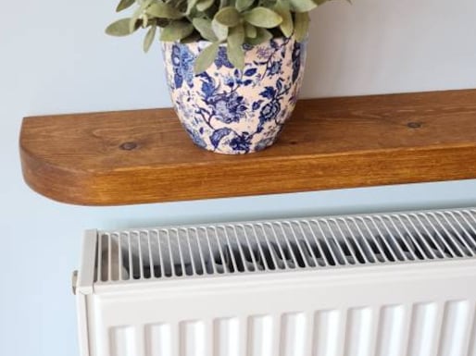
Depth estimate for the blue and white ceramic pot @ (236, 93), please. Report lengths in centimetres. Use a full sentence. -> From where the picture was taken, the blue and white ceramic pot @ (236, 93) is about 109.2 centimetres away.
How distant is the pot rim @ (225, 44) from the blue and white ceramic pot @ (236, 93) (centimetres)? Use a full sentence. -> The pot rim @ (225, 44) lies at a distance from the blue and white ceramic pot @ (236, 93) of about 5.8 centimetres.
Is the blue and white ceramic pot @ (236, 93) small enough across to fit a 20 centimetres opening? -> Yes
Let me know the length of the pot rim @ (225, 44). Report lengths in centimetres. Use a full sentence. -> Based on the photo, the length of the pot rim @ (225, 44) is estimated at 14.8 centimetres.
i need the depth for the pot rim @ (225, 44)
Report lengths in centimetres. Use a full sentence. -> The pot rim @ (225, 44) lies at roughly 106.4 centimetres from the camera.
